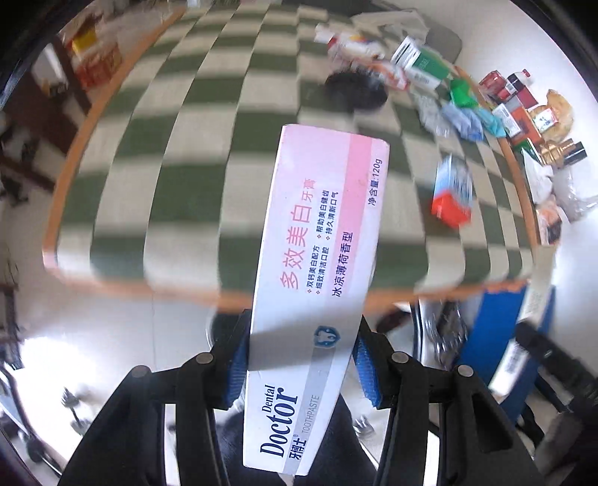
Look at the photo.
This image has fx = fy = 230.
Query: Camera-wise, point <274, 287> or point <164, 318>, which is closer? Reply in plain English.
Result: Going with point <274, 287>.
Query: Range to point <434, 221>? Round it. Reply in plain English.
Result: It's 27 cm away.
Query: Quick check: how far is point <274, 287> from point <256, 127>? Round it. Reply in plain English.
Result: My estimate is 22 cm.
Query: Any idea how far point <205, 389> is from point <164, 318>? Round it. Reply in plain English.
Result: 98 cm
